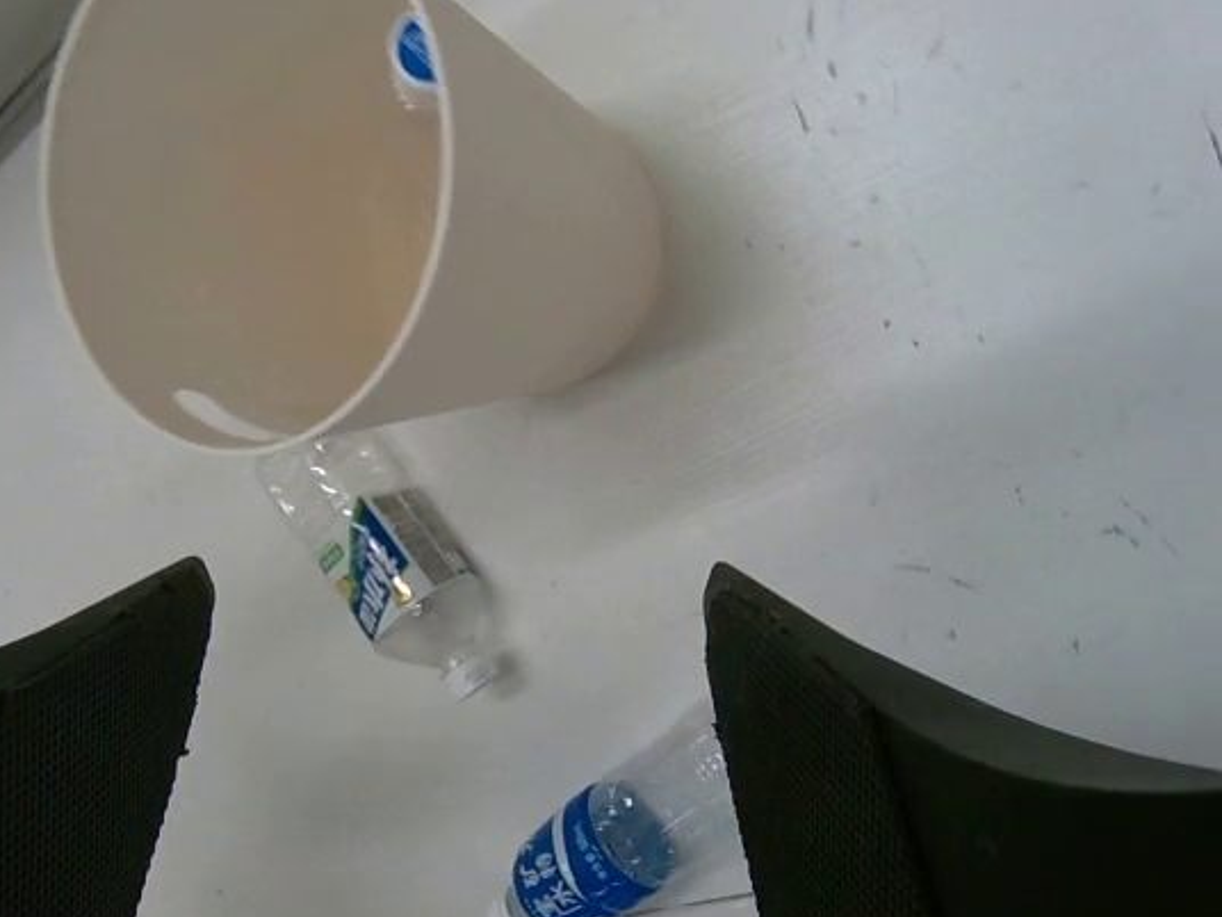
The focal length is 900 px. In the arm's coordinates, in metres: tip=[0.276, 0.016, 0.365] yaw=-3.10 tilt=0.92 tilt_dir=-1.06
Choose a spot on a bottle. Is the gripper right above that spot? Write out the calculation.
Bottle: at (657, 822)
Spot straight below the gripper: (830, 460)
Offset right in the picture ≈ -0.086 m
Offset up in the picture ≈ -0.216 m
Picture right, in the arm's axes = (cos(yaw), sin(yaw)) = (cos(-3.10), sin(-3.10)) = (-0.999, -0.042)
Picture up, in the arm's axes = (-sin(yaw), cos(yaw)) = (0.042, -0.999)
Move = offset right × picture right + offset up × picture up = -0.086 × (-0.999, -0.042) + (-0.216) × (0.042, -0.999) = (0.077, 0.219) m
Target = tip + move = (0.276, 0.016) + (0.077, 0.219) = (0.353, 0.235) m
Distance to move = √(0.077² + 0.219²) = 0.232 m
Lined up (within 0.02 m)? 0.232 ≥ 0.02, so no
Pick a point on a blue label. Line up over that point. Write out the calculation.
Blue label: at (571, 886)
Spot straight below the gripper: (830, 460)
Offset right in the picture ≈ -0.113 m
Offset up in the picture ≈ -0.235 m
Picture right, in the arm's axes = (cos(yaw), sin(yaw)) = (cos(-3.10), sin(-3.10)) = (-0.999, -0.042)
Picture up, in the arm's axes = (-sin(yaw), cos(yaw)) = (0.042, -0.999)
Move = offset right × picture right + offset up × picture up = -0.113 × (-0.999, -0.042) + (-0.235) × (0.042, -0.999) = (0.103, 0.240) m
Target = tip + move = (0.276, 0.016) + (0.103, 0.240) = (0.379, 0.256) m
Distance to move = √(0.103² + 0.240²) = 0.261 m
Already lined up (within 0.02 m)? 0.261 ≥ 0.02, so no
